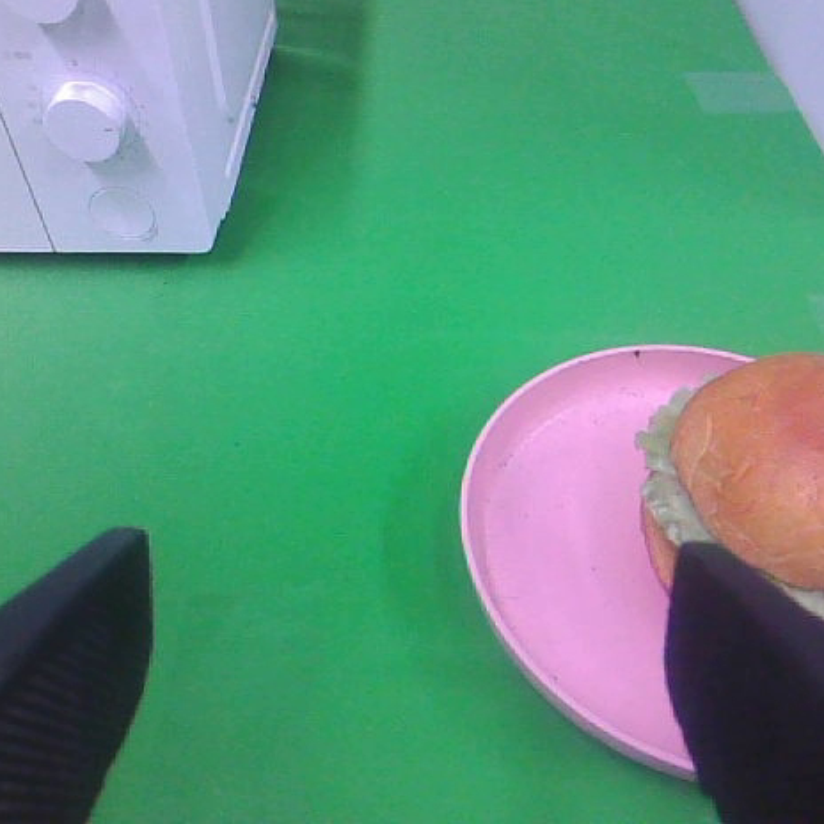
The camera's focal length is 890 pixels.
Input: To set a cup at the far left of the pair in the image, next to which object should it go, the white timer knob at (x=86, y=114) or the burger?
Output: the white timer knob
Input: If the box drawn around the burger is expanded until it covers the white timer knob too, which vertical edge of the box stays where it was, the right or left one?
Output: right
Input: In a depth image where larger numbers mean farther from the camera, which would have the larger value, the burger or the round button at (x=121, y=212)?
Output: the round button
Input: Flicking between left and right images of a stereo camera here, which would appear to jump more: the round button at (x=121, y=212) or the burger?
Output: the burger
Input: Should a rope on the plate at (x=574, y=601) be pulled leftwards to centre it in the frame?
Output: yes
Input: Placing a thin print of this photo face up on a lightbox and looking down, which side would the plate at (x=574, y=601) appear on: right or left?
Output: right
